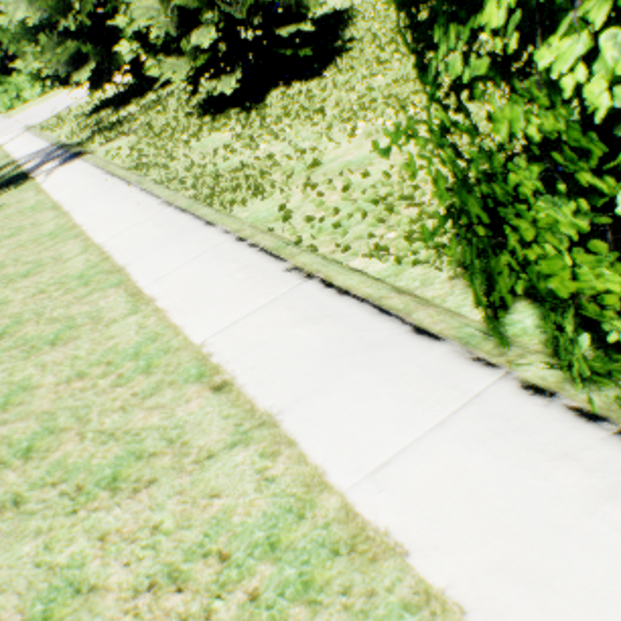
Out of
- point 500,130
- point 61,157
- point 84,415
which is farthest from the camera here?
point 61,157

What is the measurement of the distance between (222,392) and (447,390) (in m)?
1.59

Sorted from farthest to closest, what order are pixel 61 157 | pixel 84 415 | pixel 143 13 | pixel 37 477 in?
pixel 61 157, pixel 143 13, pixel 84 415, pixel 37 477

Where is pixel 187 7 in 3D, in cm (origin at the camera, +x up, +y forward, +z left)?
(568, 1162, 232)

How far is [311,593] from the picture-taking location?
9.92 feet

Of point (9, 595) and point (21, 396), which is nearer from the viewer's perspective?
point (9, 595)

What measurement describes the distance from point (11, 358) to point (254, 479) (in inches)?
149

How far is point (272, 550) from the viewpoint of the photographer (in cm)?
329

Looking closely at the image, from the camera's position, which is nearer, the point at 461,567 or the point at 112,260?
the point at 461,567

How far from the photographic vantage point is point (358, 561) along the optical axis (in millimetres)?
3090

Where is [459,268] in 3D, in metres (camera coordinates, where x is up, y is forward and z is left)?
(0.34, 5.13, -1.12)

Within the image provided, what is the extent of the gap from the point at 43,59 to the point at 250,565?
19793 mm

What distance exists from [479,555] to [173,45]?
11.8 metres

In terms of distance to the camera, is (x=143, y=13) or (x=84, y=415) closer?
(x=84, y=415)

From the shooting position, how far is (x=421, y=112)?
8792mm

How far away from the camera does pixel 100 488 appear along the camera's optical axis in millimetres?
4141

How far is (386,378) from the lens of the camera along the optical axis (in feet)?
13.6

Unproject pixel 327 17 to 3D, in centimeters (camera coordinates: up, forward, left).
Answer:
(950, 2056, -49)

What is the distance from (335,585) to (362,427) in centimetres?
101

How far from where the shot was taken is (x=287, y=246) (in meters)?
6.33

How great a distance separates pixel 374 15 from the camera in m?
17.3

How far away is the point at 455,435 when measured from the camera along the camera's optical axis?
356 cm

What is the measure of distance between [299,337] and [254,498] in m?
1.51
